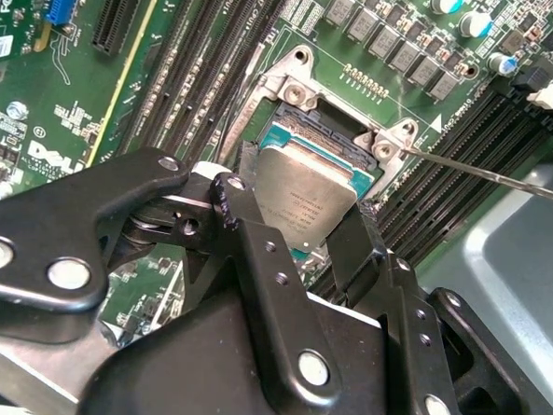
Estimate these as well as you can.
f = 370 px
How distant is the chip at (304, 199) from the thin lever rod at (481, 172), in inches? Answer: 2.4 inches
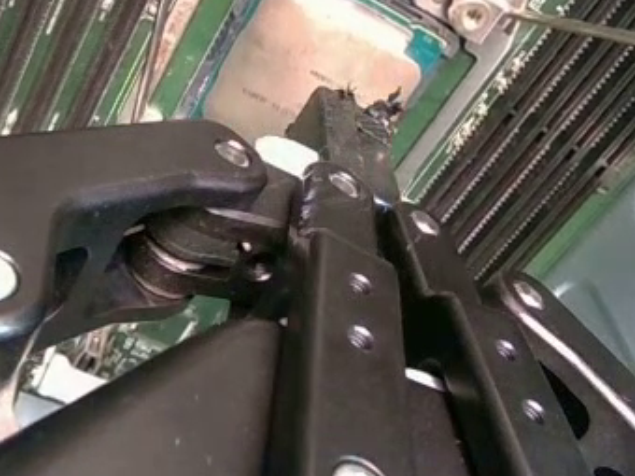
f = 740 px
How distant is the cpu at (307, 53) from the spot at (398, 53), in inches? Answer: 0.8 inches
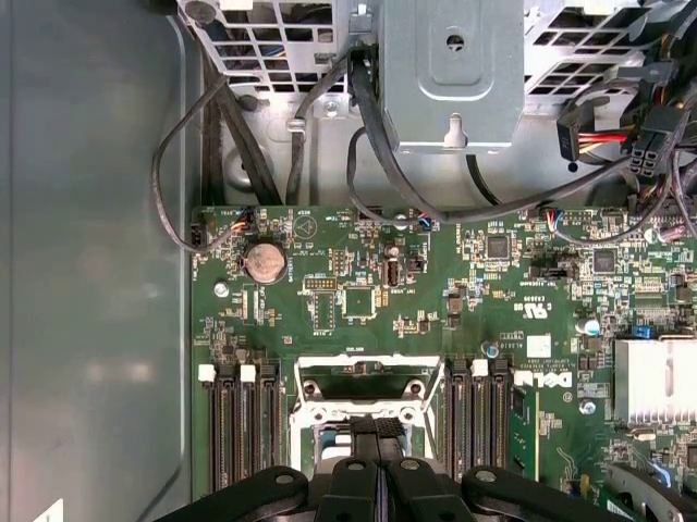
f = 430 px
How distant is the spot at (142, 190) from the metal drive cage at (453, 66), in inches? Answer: 5.2 inches
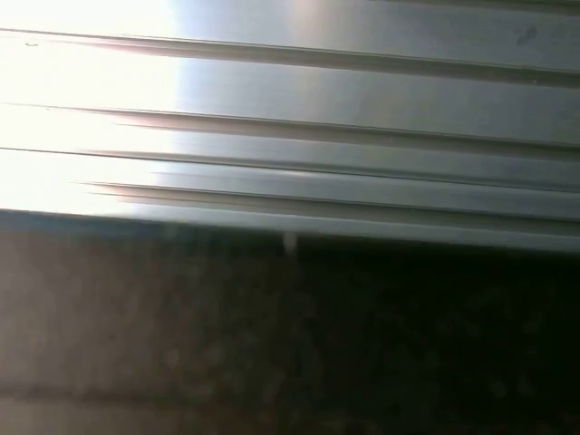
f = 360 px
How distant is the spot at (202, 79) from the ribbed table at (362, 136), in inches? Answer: 3.6 inches
